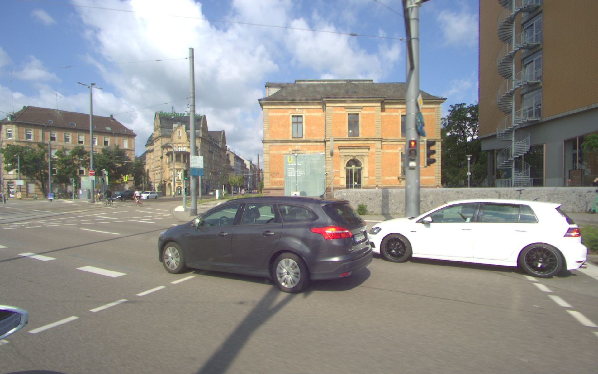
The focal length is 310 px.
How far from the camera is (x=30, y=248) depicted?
29.0 feet

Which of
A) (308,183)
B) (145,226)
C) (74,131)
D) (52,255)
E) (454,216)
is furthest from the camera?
(74,131)

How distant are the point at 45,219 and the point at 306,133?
24241mm

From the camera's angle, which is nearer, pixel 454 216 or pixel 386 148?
pixel 454 216

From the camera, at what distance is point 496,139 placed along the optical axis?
32258 millimetres

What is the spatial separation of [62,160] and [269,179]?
2078 inches

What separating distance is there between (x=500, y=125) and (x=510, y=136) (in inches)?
194

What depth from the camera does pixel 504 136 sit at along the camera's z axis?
104 feet

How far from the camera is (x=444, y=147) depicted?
6856 cm

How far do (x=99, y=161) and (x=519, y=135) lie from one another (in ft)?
252

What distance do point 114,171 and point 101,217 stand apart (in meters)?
62.2

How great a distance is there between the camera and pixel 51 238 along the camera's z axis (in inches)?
420

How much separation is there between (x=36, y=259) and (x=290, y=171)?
1939cm

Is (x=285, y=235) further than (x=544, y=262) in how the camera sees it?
No

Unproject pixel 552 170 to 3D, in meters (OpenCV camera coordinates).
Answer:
(24.11, -2.07, 29.12)

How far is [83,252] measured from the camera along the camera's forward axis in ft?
27.3

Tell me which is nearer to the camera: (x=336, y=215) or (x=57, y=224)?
(x=336, y=215)

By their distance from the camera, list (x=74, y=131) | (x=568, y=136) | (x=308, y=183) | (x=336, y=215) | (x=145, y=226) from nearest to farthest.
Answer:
(x=336, y=215), (x=145, y=226), (x=308, y=183), (x=568, y=136), (x=74, y=131)

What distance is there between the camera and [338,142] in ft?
111

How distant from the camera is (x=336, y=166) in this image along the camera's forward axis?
111 feet

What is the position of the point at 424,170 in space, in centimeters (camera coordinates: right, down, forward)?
(1417, -248, 3464)

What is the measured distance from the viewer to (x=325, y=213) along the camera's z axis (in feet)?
15.7

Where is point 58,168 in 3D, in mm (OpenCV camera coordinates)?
(-54857, -5396, 69547)
